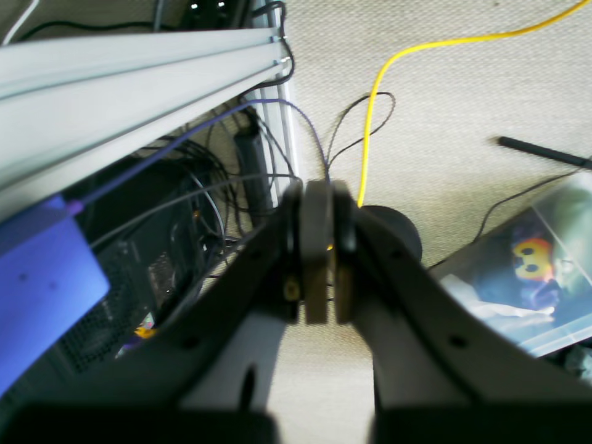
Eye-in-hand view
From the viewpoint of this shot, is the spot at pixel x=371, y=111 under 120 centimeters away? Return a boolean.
True
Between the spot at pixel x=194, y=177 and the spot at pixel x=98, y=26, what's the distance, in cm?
I get 28.6 centimeters.
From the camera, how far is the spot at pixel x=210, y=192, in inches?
Close to 27.2 inches.
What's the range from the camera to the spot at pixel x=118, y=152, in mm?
I'd estimate 199 millimeters.
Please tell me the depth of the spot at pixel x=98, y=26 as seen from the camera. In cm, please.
The depth is 59.0 centimeters.
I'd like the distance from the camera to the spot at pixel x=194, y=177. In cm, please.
Estimated at 65.9 centimeters.
